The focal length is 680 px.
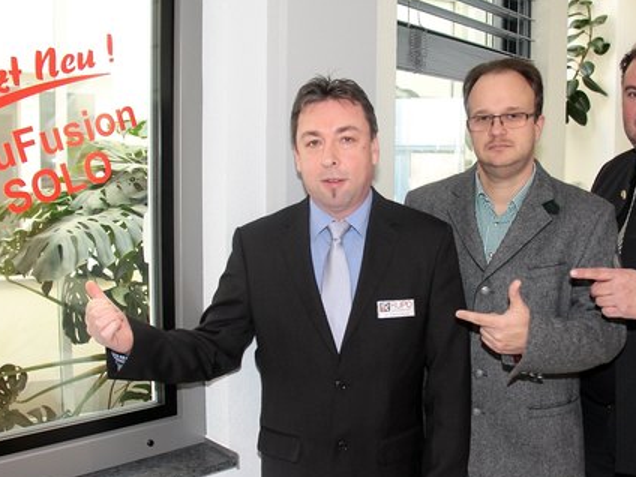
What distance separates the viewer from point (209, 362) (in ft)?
5.00

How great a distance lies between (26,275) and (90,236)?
7.2 inches

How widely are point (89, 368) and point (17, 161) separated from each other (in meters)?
0.55

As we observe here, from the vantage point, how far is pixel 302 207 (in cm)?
159

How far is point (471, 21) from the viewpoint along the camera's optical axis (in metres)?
3.04

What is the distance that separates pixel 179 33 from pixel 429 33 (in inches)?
48.7

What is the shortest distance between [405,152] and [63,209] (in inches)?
57.5

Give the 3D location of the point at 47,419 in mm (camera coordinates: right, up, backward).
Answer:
(-660, -442, -1669)

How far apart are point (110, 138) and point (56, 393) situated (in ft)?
2.14

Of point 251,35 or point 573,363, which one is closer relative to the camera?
point 573,363

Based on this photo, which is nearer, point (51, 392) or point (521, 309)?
point (521, 309)

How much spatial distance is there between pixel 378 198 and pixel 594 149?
3749 mm

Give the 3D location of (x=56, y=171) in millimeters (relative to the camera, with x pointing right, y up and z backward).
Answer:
(-630, 160, -1673)

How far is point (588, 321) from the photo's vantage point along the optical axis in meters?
1.49

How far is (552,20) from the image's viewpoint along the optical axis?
3368 millimetres

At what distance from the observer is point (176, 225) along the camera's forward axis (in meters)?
1.85

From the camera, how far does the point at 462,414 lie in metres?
1.48

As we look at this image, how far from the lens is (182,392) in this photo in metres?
1.87

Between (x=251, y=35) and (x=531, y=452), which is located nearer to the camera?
(x=531, y=452)

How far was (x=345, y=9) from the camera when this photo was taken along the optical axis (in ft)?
6.46

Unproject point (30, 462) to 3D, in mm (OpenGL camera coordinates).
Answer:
(-669, -523, -1589)
